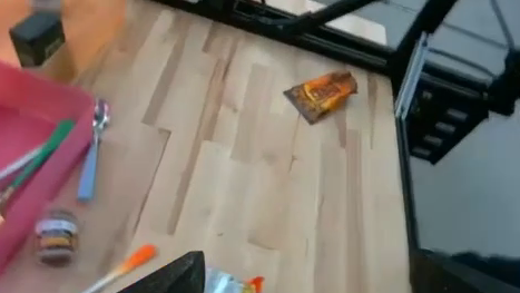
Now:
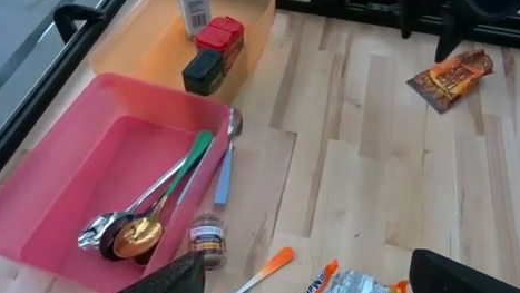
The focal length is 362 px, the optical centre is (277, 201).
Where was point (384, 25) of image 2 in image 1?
[267, 36]
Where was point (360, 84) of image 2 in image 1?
[239, 89]
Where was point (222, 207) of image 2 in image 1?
[84, 202]
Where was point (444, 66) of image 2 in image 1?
[317, 82]
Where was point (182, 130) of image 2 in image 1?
[39, 118]
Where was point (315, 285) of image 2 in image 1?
hidden
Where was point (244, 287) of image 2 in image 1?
[97, 285]
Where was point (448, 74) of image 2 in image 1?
[319, 89]
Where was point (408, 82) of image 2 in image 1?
[284, 93]
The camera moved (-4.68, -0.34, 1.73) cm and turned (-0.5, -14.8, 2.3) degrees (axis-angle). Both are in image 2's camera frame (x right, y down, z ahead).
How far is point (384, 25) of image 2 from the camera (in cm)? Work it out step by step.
Match in image 1: (267, 36)
Lens distortion: small
Corrected for the turn = (267, 36) rotated by (0.5, 14.8, -2.3) degrees = (355, 27)
Shift in x = 355 - 384 = -29 px
Pixels from centre = 355 - 277 = 78 px
Depth = (focal length * move right - pixels from centre * move ahead) / shift = (362 * (-4.68) - 78 * 1.73) / (-29) = (-1694.16 - 134.94) / (-29) = -1829.1 / (-29) = 63.1 cm
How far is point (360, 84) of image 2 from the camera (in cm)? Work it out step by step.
Match in image 1: (239, 89)
Lens distortion: small
Corrected for the turn = (239, 89) rotated by (0.5, 14.8, -2.3) degrees = (328, 85)
Shift in x = 328 - 360 = -32 px
Pixels from centre = 328 - 277 = 51 px
Depth = (focal length * move right - pixels from centre * move ahead) / shift = (362 * (-4.68) - 51 * 1.73) / (-32) = (-1694.16 - 88.23) / (-32) = -1782.39 / (-32) = 55.7 cm
